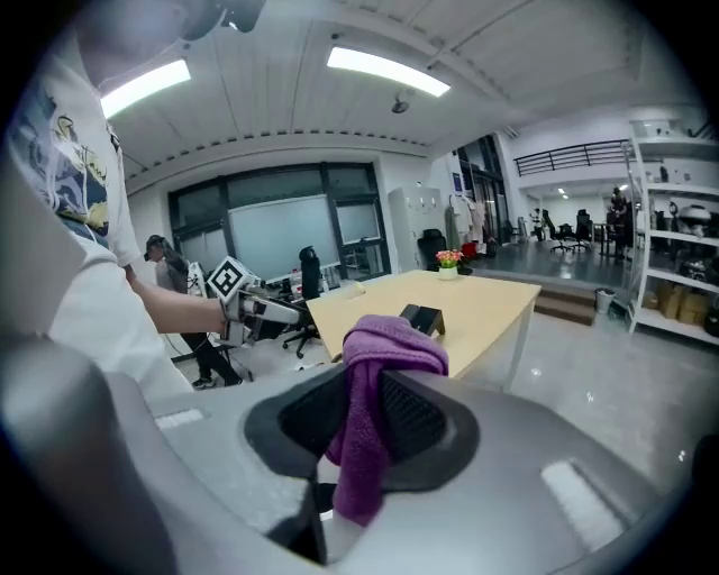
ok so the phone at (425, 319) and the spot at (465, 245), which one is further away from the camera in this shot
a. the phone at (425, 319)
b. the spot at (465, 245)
b
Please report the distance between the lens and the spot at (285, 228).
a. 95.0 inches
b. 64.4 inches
a
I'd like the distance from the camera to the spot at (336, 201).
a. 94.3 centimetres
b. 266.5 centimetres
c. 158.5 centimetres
b
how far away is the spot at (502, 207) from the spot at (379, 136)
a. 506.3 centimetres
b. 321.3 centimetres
a
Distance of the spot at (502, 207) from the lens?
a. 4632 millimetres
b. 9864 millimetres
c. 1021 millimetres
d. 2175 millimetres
a
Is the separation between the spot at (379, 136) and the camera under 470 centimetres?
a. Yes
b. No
a
